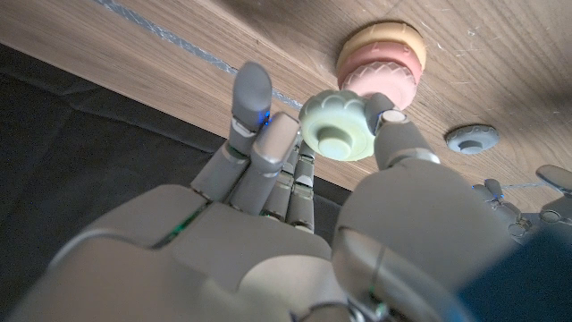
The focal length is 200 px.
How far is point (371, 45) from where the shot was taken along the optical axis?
190 mm

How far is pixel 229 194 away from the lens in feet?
0.302

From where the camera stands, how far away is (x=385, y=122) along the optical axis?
0.323 feet

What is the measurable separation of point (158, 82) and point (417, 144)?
432 mm

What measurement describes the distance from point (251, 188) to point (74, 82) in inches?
21.52

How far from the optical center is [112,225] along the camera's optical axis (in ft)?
0.186

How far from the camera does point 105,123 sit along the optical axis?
0.416 meters

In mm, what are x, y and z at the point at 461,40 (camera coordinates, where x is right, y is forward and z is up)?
(166, 192, 113)

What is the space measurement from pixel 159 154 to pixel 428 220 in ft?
1.699

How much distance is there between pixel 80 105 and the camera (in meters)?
0.403

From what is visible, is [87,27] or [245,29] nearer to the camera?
[245,29]

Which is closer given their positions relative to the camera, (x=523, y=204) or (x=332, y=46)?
(x=332, y=46)

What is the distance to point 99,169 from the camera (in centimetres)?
39.6

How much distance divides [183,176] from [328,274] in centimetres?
48.0

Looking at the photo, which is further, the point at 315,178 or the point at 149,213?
the point at 315,178

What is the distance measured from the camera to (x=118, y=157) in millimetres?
413

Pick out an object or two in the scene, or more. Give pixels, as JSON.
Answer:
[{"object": "pale green ring", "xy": [338, 128]}]

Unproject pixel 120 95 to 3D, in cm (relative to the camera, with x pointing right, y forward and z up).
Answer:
(-37.0, 43.6, 14.7)
